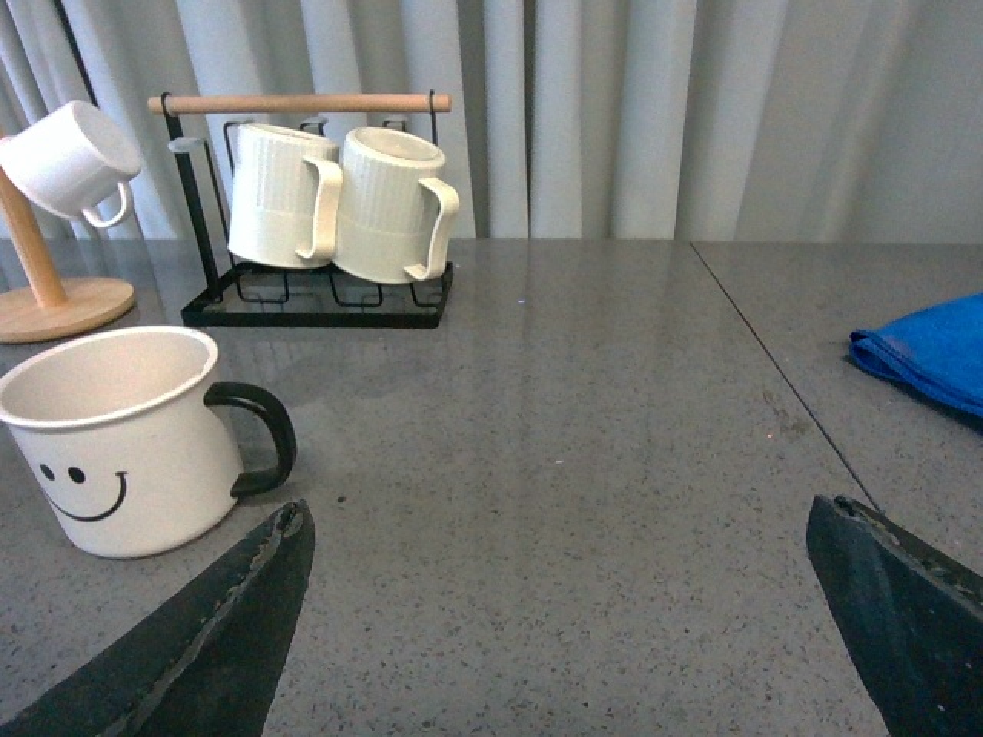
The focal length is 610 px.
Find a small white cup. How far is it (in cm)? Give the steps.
Pixel: (287, 175)
Opposite edges: (279, 266), (291, 130)
Apparent size = √((291 − 279)² + (266 − 130)²) = 137 px
Actual size ≈ 9.5 cm
Depth = focal length × actual size ÷ apparent size = 610 × 9.5 ÷ 137 = 42.3 cm
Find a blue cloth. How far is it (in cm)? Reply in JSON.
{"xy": [930, 352], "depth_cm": 41.1}
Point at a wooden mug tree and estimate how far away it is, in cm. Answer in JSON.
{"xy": [52, 307], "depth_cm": 50.6}
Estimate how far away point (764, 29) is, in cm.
58.0
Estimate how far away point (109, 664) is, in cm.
6.4
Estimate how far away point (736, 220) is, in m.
0.689
